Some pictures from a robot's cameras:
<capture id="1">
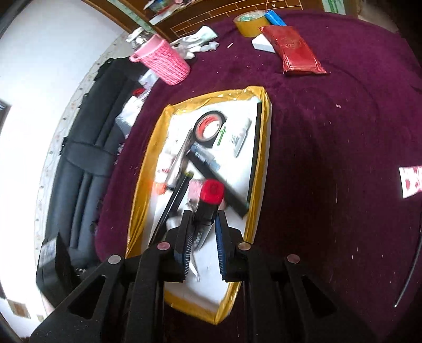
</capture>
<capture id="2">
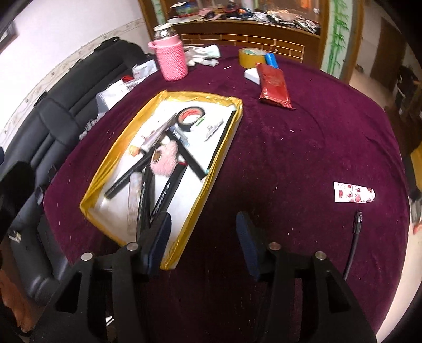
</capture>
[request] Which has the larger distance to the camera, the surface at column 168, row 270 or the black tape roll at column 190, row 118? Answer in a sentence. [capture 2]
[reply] Of the surface at column 168, row 270 and the black tape roll at column 190, row 118, the more remote from the camera is the black tape roll at column 190, row 118.
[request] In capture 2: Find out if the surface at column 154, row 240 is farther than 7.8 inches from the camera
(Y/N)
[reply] N
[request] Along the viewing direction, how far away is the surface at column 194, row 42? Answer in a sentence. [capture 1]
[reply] The estimated depth of the surface at column 194, row 42 from the camera is 14.2 inches.
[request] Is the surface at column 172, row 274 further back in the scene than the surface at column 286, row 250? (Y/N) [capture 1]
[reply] N
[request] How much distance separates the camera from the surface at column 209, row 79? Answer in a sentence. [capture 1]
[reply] The camera is separated from the surface at column 209, row 79 by 12.4 inches.
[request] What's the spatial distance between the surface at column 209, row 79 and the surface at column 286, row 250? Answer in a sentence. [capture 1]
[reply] The real-world distance between the surface at column 209, row 79 and the surface at column 286, row 250 is approximately 13.6 inches.
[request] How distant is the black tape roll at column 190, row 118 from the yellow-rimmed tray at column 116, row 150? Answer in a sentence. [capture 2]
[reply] The distance separating the yellow-rimmed tray at column 116, row 150 and the black tape roll at column 190, row 118 is roughly 6.1 inches.
